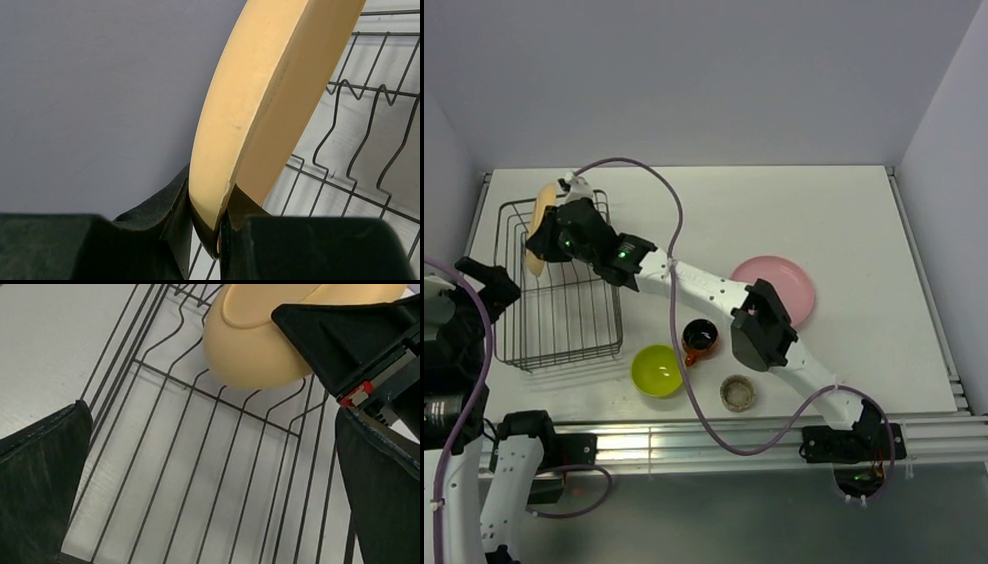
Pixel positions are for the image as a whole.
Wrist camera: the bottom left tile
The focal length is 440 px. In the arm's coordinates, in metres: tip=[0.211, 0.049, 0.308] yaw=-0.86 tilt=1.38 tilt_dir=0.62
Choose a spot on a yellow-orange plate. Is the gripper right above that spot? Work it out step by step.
Yellow-orange plate: pixel (308, 287)
Where the gripper would land: (86, 517)
Gap right in the image ~ 0.104 m
Gap up in the image ~ 0.142 m
Image right, in the arm's axes = (cos(yaw), sin(yaw)) = (cos(-0.86), sin(-0.86)) = (0.652, -0.758)
Image up, in the arm's axes = (-sin(yaw), cos(yaw)) = (0.758, 0.652)
Move = gap right * image right + gap up * image up = 0.104 * (0.652, -0.758) + 0.142 * (0.758, 0.652) = (0.175, 0.014) m
Goal = tip + move = (0.211, 0.049) + (0.175, 0.014) = (0.386, 0.063) m
Distance to move = sqrt(0.175**2 + 0.014**2) = 0.176 m
Lined up (within 0.02 m)? 0.176 >= 0.02, so no
